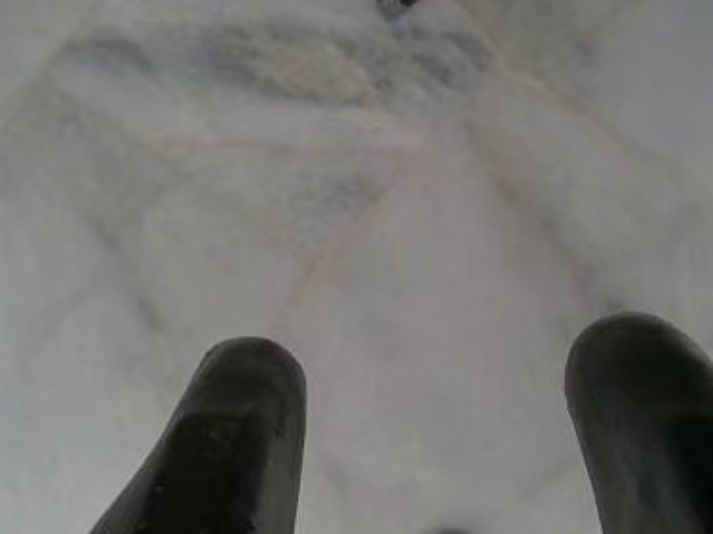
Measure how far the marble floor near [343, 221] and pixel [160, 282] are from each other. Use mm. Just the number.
167
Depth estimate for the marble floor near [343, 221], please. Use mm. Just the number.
681
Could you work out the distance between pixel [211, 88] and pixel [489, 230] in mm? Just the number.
280
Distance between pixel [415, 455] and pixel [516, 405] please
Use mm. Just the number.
95
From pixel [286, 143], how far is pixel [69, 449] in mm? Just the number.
324
